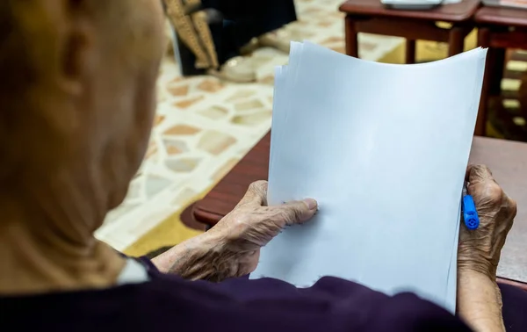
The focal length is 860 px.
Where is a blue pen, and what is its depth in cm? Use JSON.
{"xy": [469, 210], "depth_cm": 91.4}
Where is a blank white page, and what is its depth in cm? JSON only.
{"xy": [372, 169], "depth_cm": 94.9}
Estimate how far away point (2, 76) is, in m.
0.583
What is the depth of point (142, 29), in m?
0.619
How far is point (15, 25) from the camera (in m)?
0.575
